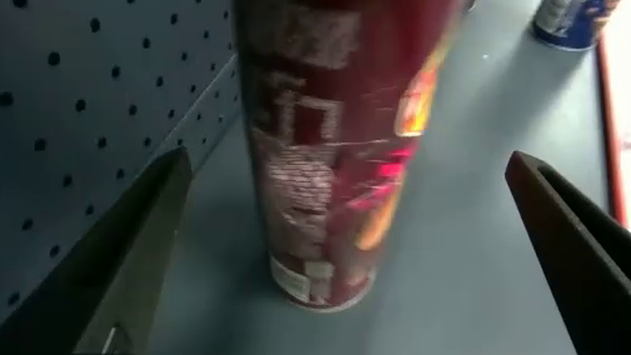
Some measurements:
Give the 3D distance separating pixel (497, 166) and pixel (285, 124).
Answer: 9.1 in
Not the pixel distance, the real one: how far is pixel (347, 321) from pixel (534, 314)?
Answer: 4.2 in
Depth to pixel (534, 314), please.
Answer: 9.1 in
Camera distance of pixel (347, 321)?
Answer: 9.1 in
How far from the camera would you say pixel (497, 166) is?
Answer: 11.8 in
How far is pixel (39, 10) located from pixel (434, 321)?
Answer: 9.3 in
